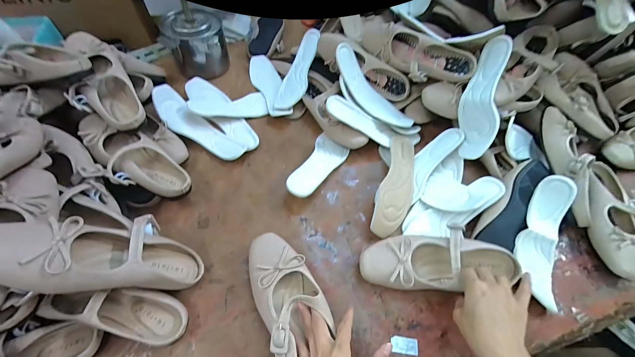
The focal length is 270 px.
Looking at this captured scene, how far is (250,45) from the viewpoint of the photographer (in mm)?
747

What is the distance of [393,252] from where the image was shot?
1.413 feet

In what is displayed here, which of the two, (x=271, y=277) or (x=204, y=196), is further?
(x=204, y=196)

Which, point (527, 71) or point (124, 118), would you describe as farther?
point (527, 71)

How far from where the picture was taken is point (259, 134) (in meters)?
0.602

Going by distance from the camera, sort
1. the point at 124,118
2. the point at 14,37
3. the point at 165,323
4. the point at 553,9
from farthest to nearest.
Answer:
1. the point at 14,37
2. the point at 553,9
3. the point at 124,118
4. the point at 165,323

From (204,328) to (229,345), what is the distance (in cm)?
4.4

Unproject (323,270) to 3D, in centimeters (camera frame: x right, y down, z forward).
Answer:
(1.0, 15.5, 45.5)

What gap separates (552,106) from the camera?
571 mm

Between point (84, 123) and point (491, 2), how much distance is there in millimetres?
785

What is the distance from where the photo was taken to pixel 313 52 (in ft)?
2.188

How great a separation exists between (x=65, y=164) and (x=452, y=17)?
2.576ft

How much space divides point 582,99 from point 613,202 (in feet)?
0.690

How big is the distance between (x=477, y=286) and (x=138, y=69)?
75.8 centimetres

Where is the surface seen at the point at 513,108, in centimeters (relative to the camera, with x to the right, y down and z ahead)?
(40.1, -14.3, 55.1)

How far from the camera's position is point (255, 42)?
75.1 cm

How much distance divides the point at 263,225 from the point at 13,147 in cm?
34.8

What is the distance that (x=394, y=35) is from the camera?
0.566m

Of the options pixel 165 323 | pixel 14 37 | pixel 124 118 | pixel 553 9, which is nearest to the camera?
pixel 165 323

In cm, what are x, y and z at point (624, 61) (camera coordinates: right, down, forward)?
(61.1, -23.3, 53.8)

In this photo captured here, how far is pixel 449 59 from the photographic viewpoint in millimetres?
561

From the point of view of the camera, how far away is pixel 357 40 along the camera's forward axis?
2.063ft

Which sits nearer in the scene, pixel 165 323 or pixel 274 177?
pixel 165 323
